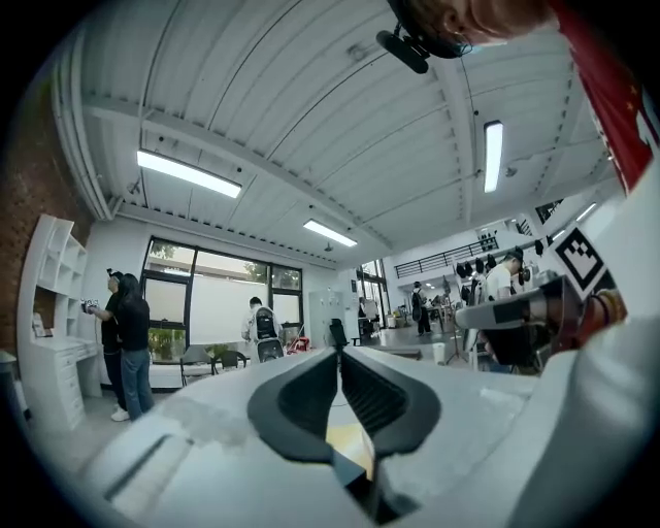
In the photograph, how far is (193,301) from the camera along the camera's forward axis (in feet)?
7.337

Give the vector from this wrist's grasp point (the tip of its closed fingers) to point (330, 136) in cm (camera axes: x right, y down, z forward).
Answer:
(-3.8, -139.4, 121.5)

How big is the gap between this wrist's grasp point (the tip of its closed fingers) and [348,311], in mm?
4220

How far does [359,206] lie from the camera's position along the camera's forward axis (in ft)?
8.117

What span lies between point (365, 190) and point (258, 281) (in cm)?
288.9

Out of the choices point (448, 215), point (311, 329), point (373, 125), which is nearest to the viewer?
point (373, 125)

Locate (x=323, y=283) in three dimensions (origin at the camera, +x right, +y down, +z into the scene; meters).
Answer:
(-0.296, 0.480, 4.515)

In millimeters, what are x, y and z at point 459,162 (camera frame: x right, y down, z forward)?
(1691, -1405, 1511)

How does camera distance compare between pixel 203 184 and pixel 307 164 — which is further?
pixel 307 164

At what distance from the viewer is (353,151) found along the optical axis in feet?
4.933

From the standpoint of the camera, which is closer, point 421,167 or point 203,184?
point 203,184

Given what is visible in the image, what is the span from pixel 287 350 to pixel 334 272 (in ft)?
8.708

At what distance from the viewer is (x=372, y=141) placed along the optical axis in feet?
4.571

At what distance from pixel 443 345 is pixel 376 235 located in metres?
2.522

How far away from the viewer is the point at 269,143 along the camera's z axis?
4.324ft

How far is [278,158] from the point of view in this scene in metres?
1.505

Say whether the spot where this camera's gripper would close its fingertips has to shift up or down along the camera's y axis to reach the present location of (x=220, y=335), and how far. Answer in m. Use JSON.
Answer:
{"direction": "down", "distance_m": 1.272}

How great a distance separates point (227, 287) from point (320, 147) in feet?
9.740

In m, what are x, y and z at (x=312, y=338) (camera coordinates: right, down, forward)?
(-0.478, 1.687, 3.428)

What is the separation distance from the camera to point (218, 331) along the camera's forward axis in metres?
2.445

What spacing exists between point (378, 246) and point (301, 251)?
6.547ft

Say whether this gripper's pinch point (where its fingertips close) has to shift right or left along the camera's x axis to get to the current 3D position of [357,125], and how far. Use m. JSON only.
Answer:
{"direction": "right", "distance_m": 0.228}

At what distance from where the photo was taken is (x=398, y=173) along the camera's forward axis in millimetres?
1825

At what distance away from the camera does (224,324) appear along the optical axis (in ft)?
8.446

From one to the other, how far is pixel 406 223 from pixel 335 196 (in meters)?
1.711

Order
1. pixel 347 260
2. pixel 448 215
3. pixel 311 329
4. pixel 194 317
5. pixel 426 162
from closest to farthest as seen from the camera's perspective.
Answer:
pixel 426 162 → pixel 194 317 → pixel 448 215 → pixel 311 329 → pixel 347 260

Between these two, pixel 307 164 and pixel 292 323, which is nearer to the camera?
pixel 307 164
